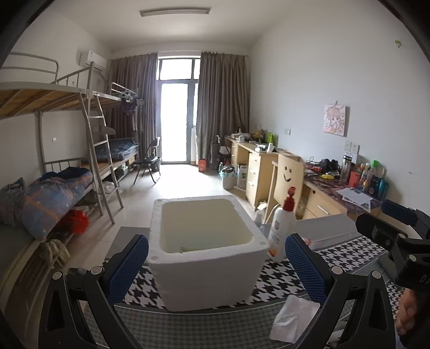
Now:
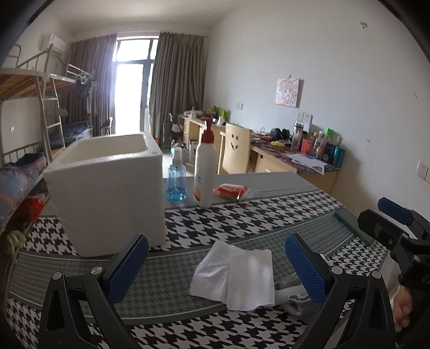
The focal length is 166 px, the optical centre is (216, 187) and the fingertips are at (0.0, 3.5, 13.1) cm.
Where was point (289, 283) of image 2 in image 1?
[339, 327]
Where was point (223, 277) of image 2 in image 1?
[294, 325]
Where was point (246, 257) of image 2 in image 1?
[310, 307]
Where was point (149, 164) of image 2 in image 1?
[259, 254]
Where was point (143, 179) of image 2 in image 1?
[251, 264]
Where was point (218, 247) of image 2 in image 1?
[290, 301]
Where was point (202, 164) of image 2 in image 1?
[282, 229]
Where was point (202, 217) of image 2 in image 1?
[276, 271]
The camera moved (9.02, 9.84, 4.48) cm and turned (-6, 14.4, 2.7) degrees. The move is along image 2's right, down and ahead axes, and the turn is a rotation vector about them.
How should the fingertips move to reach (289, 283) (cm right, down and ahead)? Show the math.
Match in image 1: (339, 327)
Lens distortion: too large to triangulate
Estimated depth ≈ 20.3 cm
Right of the camera ≈ 11.1 cm
Down from the camera ≈ 14.6 cm
From the fingertips = (right, down, depth) - fingertips = (11.1, 14.6, 20.3) - (0.0, 3.5, 13.1) = (11.1, 11.1, 7.2) cm
Between the fingers? no
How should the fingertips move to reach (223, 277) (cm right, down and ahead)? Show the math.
Match in image 1: (294, 325)
Lens distortion: too large to triangulate
Estimated depth ≈ 21.3 cm
Right of the camera ≈ 1.0 cm
Down from the camera ≈ 13.0 cm
From the fingertips = (right, down, depth) - fingertips = (1.0, 13.0, 21.3) - (0.0, 3.5, 13.1) = (1.0, 9.5, 8.2) cm
Between the fingers? no
